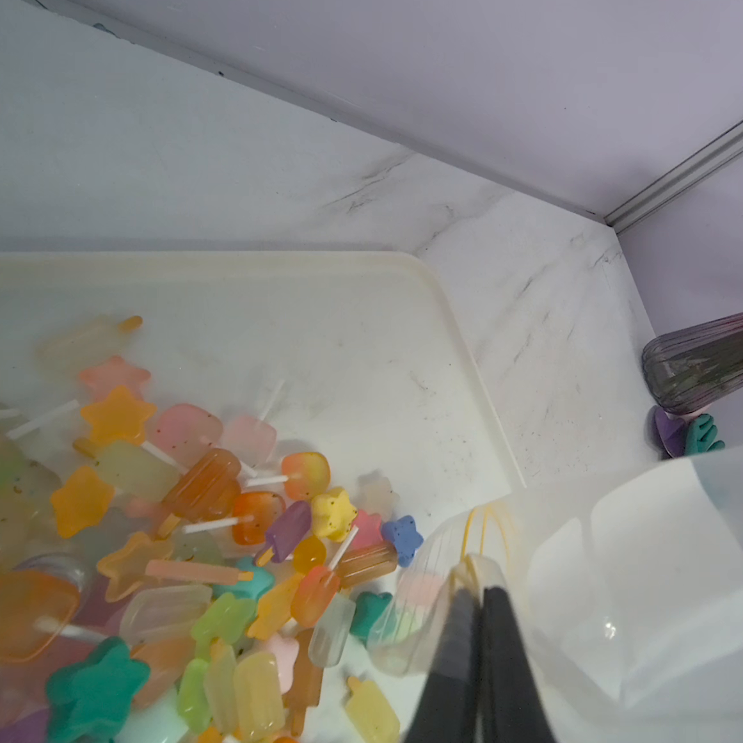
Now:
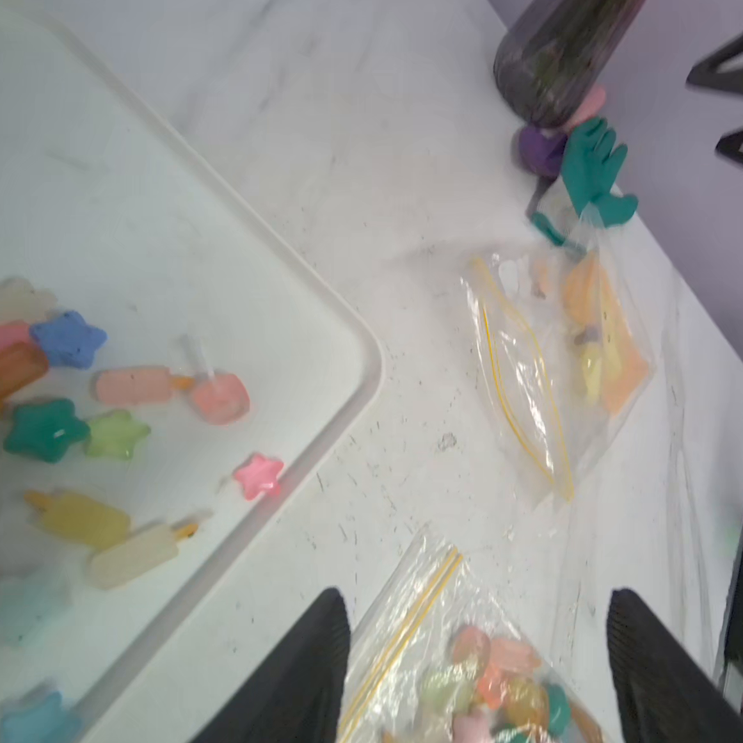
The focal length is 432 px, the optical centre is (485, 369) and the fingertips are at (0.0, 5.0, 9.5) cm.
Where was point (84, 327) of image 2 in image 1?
[417, 535]
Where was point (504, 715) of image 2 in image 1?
out of view
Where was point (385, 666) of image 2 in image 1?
out of view
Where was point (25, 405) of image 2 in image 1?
[368, 591]
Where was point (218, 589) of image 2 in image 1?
out of view
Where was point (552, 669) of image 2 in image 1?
out of view
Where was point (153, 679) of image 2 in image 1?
out of view
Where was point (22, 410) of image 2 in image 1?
[365, 595]
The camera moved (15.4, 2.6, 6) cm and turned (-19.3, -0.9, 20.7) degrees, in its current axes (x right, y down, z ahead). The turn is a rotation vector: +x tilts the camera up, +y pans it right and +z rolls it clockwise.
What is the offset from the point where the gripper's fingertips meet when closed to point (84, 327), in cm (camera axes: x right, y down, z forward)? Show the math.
Same point in image 1: (417, 535)
Lens distortion: small
With the camera's turn undone = (417, 535) rotated by (19.3, 0.9, -20.7) degrees = (462, 396)
Parallax in x = 462 − 84 = 378 px
Pixels from centre = 462 − 485 = -23 px
Depth = (focal length × move right − pixels from centre × move ahead) / parallax = (432 × 15.4 − (-23) × 6) / 378 = (6652.8 − (-138)) / 378 = 6790.8 / 378 = 18.0 cm
Right of the camera = (x − centre x) × depth / focal length = (84 − 485) × 18.0 / 432 = -16.7 cm
Down from the camera = (y − centre y) × depth / focal length = (327 − 369) × 18.0 / 432 = -1.8 cm
From the fingertips = (right, down, depth) − fingertips = (-16.7, -1.8, 18.0) − (0.0, 5.0, 9.5) = (-16.7, -6.8, 8.5) cm
If I closed now, would that point be between the fingertips? no
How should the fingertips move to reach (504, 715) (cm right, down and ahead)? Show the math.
Same point in image 1: out of view, so can't triangulate
Depth by eye ≈ 23.5 cm
Right of the camera ≈ 1.1 cm
Down from the camera ≈ 17.7 cm
From the fingertips = (right, down, depth) − fingertips = (1.1, 17.7, 23.5) − (0.0, 5.0, 9.5) = (1.1, 12.7, 14.0) cm
If I closed now, would that point be between the fingertips? no
